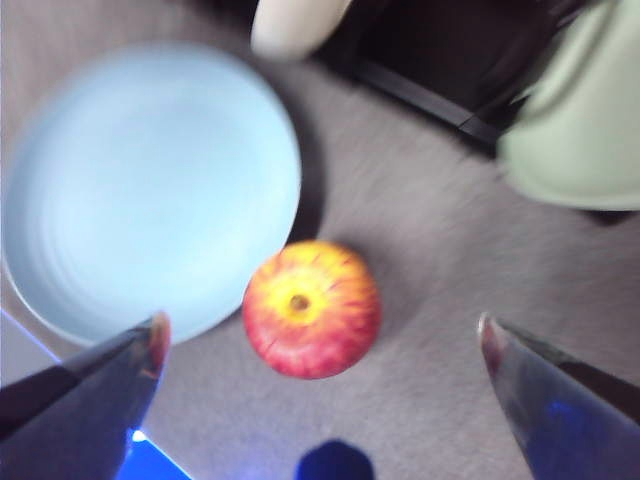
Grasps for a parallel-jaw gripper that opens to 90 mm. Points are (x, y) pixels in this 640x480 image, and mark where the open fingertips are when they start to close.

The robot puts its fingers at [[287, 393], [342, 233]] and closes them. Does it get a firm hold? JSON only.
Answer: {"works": true}

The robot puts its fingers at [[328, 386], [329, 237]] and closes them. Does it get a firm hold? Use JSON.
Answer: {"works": true}

